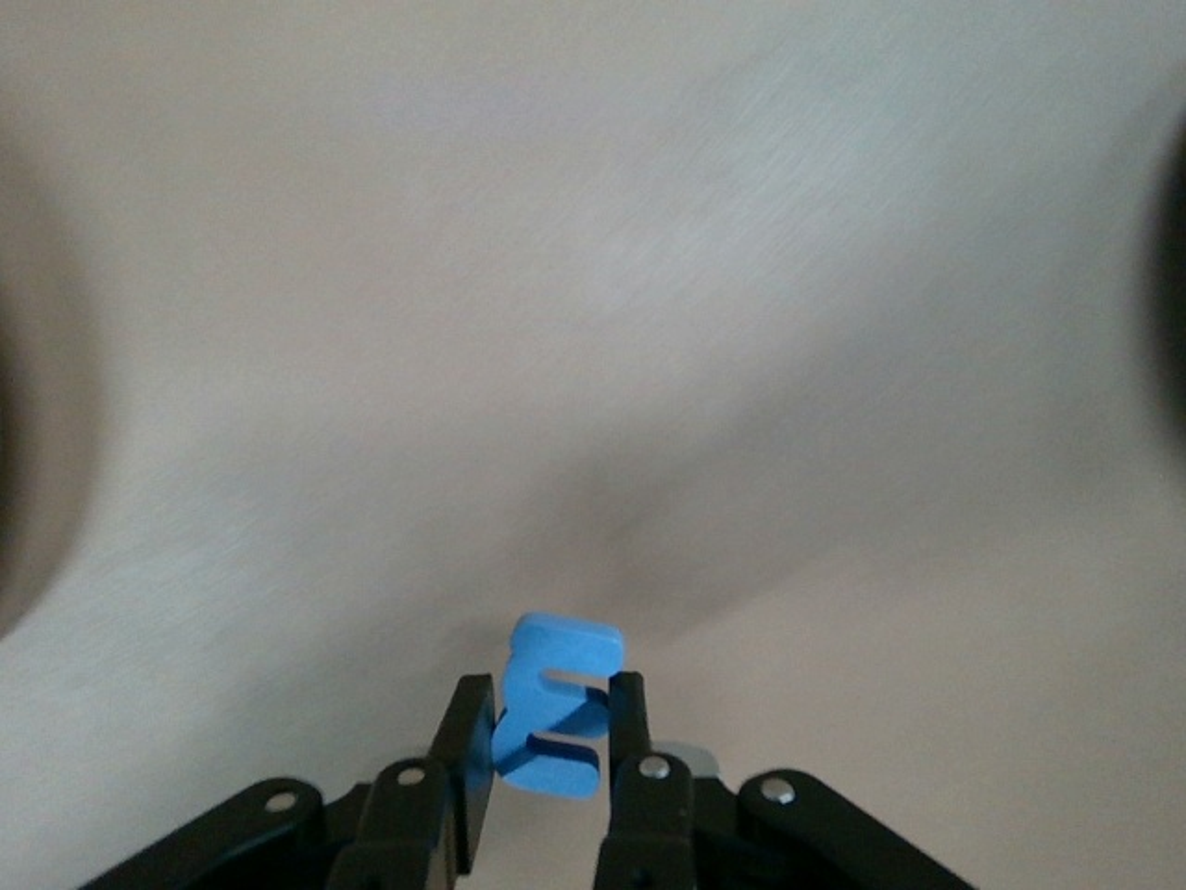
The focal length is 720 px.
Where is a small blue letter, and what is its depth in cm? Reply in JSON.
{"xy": [562, 648], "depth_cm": 14.6}
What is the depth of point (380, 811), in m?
0.106
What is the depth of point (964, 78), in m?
0.190
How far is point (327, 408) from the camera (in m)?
0.192
